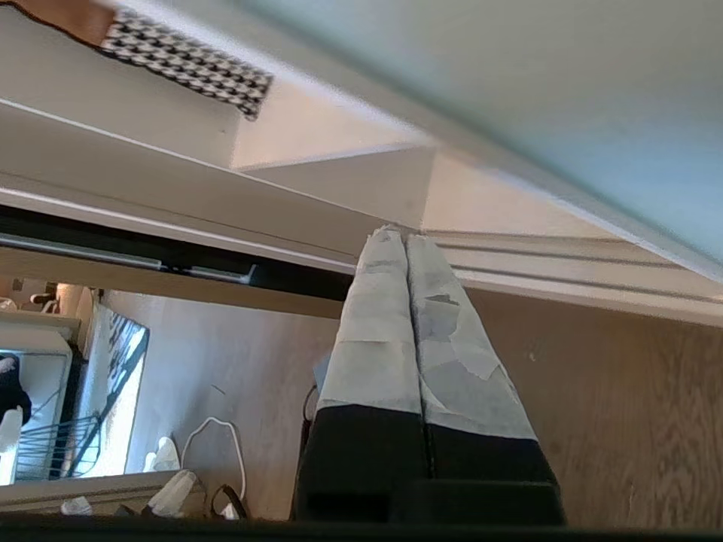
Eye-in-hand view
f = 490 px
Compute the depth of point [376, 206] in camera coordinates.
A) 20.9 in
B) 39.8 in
B)
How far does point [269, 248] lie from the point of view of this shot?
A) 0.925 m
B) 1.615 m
A)
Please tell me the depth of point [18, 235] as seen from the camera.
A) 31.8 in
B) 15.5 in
A)
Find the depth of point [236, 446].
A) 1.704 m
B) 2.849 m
A)
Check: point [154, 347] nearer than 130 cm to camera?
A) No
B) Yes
A)
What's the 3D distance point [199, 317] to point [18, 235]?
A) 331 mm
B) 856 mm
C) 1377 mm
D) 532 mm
C)
